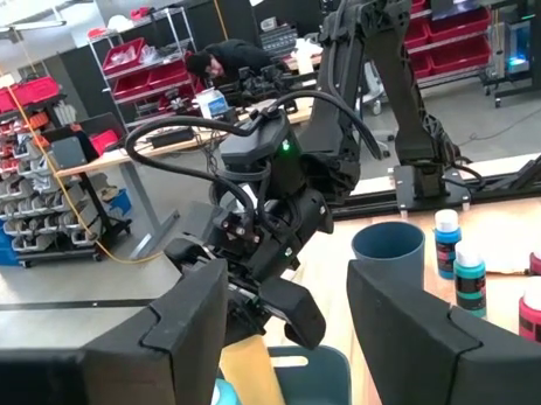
### Distance from the end of the fingers to the dark blue cup @ (388, 243), please.
(A) 25 cm
(B) 41 cm
B

### Distance from the end of the fingers to the red bottle @ (536, 328), please.
(A) 192 cm
(B) 65 cm
(C) 112 cm
(D) 38 cm
D

